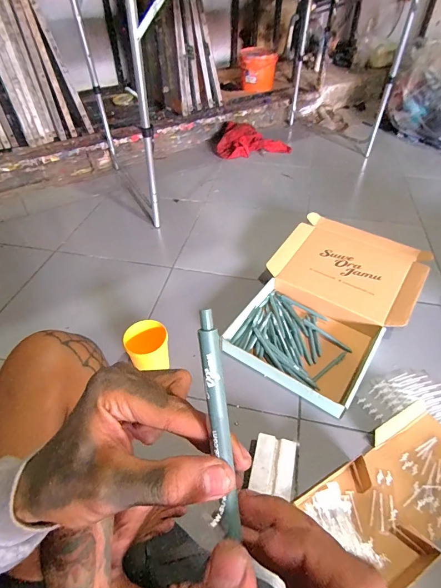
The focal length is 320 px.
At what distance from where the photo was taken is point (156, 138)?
1.466 meters

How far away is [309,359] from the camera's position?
75.7 cm

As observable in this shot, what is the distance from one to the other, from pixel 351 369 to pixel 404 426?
14.5 cm

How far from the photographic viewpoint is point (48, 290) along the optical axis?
36.96 inches

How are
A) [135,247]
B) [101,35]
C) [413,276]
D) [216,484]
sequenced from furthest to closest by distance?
[101,35] → [135,247] → [413,276] → [216,484]

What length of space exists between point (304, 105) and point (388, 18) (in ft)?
2.967

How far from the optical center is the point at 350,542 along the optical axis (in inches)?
20.61

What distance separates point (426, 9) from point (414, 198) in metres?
1.197

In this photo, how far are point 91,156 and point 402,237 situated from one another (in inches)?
48.70

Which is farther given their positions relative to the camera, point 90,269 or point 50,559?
point 90,269

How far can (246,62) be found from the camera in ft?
5.387

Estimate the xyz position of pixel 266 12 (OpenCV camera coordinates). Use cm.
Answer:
(26.2, -158.6, 182.4)

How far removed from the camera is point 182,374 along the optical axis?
23.1cm

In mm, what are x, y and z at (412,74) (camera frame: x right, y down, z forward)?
(859, -981, 1448)

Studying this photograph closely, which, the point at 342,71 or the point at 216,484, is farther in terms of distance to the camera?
the point at 342,71

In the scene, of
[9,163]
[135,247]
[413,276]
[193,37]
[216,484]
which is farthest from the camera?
[193,37]

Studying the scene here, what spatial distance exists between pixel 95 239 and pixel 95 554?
0.902m

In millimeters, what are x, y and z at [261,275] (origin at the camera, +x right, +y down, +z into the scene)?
(122, -53, 952)

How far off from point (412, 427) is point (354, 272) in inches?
15.55

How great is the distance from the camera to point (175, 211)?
1205 mm

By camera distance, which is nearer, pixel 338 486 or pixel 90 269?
pixel 338 486

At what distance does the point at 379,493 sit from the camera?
0.569m

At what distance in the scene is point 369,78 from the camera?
6.399 feet
